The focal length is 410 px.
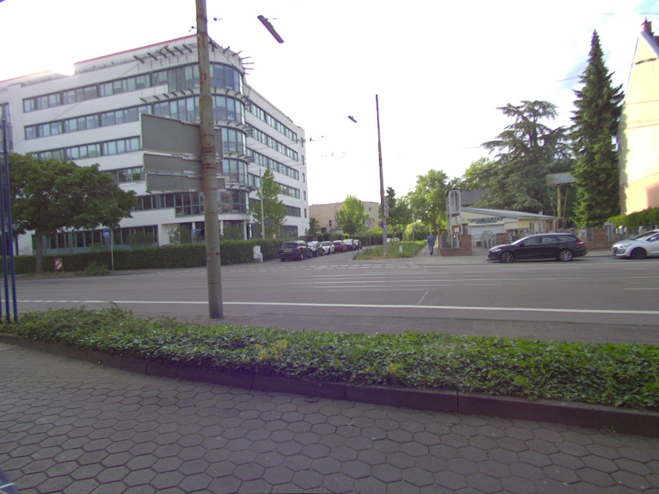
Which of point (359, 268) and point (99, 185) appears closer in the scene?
point (359, 268)

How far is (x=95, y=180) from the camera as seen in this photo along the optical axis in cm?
2961

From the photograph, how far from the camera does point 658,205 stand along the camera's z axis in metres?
32.3

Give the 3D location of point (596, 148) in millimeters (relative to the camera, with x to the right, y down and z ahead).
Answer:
(24116, -8730, 39324)

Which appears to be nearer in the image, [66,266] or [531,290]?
[531,290]

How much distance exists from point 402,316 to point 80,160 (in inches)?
1828

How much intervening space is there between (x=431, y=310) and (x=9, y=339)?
8.55 meters

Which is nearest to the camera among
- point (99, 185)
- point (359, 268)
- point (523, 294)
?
point (523, 294)

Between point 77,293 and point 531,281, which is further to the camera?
point 77,293

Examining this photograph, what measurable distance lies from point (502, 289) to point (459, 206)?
17.9 m

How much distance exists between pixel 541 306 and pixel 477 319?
2493mm

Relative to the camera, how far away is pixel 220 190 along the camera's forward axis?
9.60 m

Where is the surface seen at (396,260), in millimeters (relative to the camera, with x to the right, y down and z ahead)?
(4626, 912, 29389)

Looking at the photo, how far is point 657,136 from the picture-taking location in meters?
31.8

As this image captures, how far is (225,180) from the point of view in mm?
9704

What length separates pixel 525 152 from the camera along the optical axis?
74.4 meters

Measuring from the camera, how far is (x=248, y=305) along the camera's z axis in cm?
1169

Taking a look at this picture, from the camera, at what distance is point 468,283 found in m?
14.3

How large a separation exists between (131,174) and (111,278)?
19134mm

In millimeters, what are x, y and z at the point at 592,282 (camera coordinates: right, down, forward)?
(7881, 1034, 13035)

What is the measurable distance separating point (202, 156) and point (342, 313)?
15.9 ft

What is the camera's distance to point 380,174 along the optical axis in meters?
30.8

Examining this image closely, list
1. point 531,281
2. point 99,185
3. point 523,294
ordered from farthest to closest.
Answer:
point 99,185
point 531,281
point 523,294
